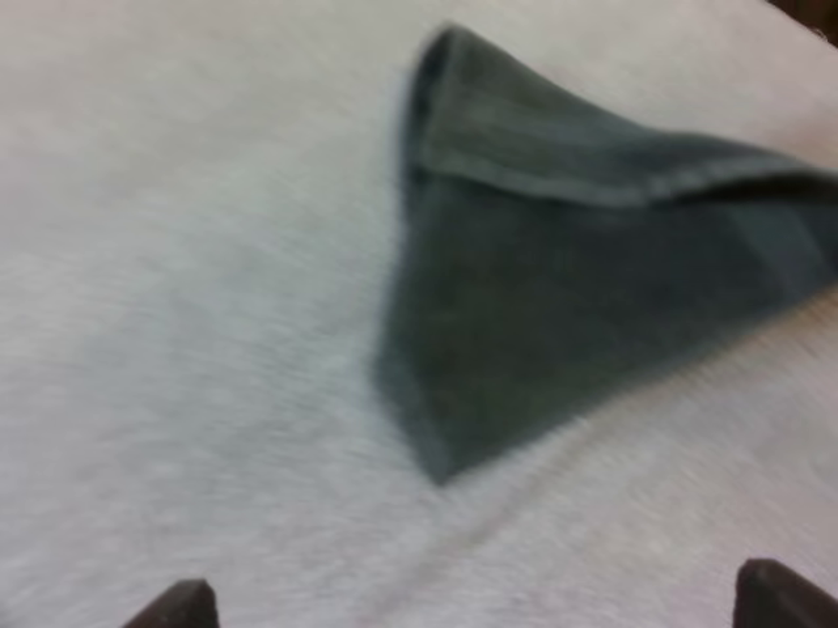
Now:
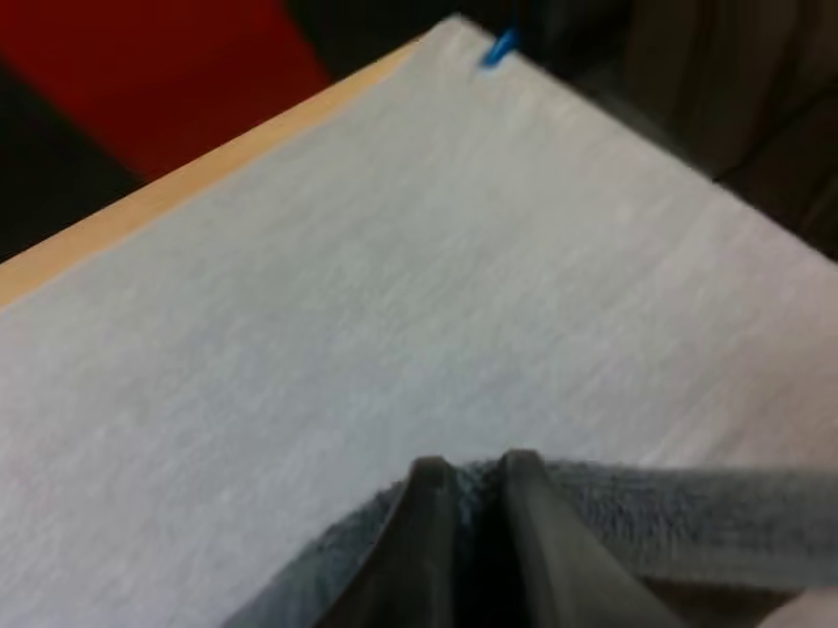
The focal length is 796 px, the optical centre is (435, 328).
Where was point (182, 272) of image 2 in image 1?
out of view
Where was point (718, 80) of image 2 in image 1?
out of view
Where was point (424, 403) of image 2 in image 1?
[406, 26]
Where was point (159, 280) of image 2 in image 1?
out of view
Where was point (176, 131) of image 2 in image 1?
out of view
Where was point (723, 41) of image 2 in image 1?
out of view
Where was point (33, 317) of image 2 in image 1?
out of view
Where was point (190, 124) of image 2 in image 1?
out of view
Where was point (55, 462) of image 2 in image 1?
out of view
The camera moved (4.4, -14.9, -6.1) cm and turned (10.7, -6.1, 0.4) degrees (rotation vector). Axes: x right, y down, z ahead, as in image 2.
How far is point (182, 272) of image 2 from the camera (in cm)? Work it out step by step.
In image 1: out of view, so can't triangulate
Depth ≈ 65.6 cm
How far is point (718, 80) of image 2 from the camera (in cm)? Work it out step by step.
In image 1: out of view, so can't triangulate
Depth ≈ 158.0 cm
